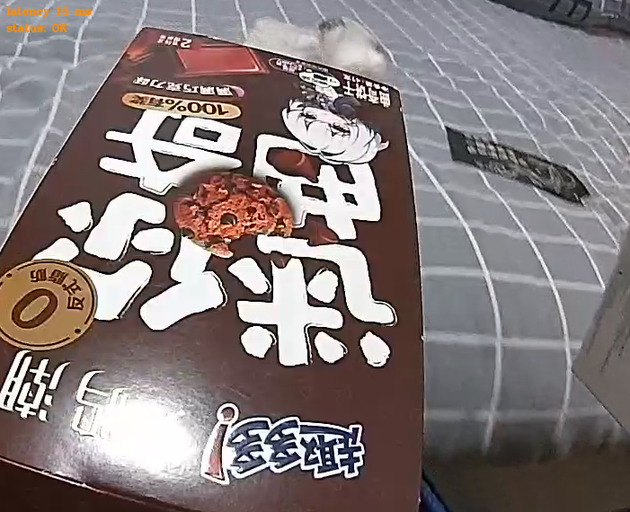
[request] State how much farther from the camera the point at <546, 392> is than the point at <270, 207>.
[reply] 15.1cm farther.
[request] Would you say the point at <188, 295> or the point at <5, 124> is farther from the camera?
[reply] Probably the point at <5, 124>.
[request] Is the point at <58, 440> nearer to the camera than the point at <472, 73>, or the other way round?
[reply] The point at <58, 440>, by the look of it.
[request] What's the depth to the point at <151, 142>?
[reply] I'd say 13.0cm.
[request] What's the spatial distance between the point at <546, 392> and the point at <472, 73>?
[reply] About 39.7cm apart.
